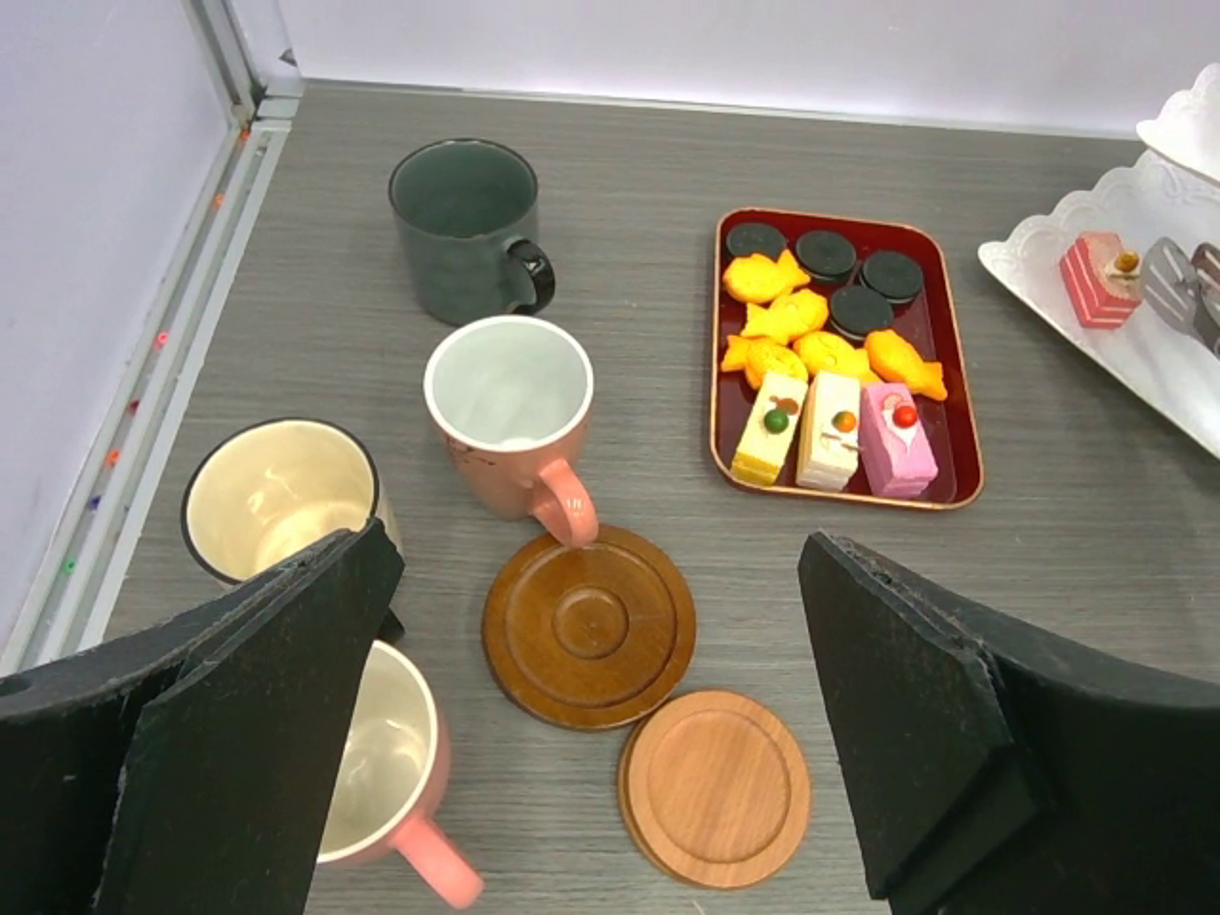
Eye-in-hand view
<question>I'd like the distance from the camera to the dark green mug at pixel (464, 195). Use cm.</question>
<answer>49.5</answer>
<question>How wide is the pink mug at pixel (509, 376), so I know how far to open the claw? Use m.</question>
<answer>0.066</answer>
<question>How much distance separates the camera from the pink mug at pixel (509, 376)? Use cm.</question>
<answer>40.9</answer>
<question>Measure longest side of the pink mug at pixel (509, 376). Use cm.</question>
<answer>11.0</answer>
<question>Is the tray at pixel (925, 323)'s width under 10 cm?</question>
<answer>no</answer>
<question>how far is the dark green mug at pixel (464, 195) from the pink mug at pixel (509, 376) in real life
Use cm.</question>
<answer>16.1</answer>
